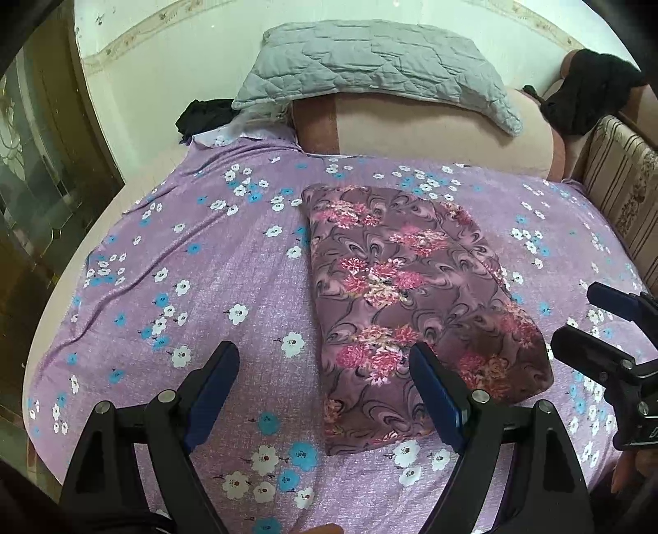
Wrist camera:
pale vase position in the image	not in the image
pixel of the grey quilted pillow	[370, 70]
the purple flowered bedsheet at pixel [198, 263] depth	12.7 inches
